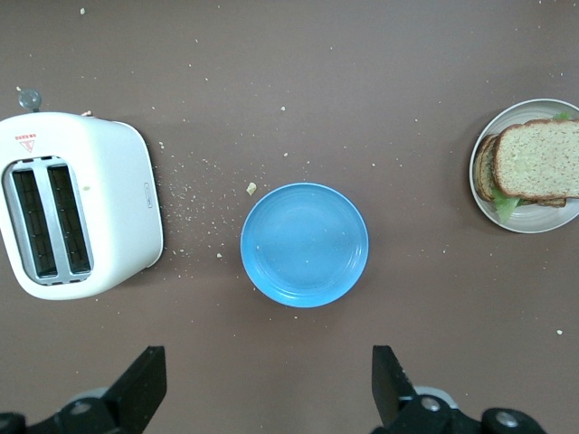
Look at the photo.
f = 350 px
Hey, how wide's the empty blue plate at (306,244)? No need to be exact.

20 centimeters

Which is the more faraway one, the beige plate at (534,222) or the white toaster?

The beige plate

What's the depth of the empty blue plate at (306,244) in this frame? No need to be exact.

56 centimeters

